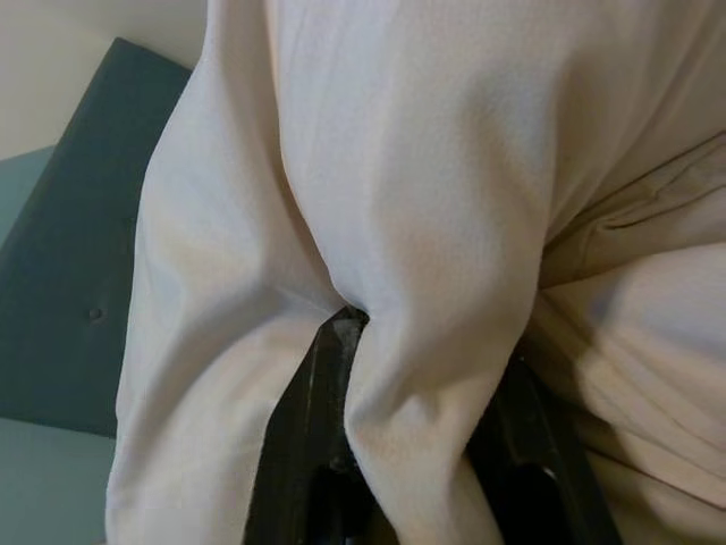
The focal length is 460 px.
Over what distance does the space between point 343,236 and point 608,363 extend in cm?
4.9

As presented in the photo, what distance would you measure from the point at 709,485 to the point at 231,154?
10.4 cm

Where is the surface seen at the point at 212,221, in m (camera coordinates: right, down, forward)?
(-0.034, -0.009, 0.107)

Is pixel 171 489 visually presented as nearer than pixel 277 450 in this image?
No

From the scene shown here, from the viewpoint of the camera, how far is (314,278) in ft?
0.327

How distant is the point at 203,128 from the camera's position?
4.24 inches

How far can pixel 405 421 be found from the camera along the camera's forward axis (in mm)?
63

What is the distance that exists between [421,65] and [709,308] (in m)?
0.053

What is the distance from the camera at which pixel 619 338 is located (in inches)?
2.93

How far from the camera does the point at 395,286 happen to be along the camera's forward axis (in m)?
0.063

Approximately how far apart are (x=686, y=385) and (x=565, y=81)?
0.048 meters

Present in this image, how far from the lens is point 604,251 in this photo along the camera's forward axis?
83mm

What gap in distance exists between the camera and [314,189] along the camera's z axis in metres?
0.077

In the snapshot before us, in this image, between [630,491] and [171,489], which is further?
[171,489]

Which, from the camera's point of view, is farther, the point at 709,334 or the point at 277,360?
the point at 277,360

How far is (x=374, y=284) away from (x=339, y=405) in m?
0.018

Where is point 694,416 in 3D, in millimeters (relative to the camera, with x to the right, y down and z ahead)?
(50, 23, 68)

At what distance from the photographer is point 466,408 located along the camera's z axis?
0.211ft

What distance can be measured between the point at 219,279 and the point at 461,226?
63mm

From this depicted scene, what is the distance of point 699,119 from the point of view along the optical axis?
73mm

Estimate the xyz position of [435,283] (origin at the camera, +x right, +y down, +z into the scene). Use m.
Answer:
(0.010, 0.003, 0.062)
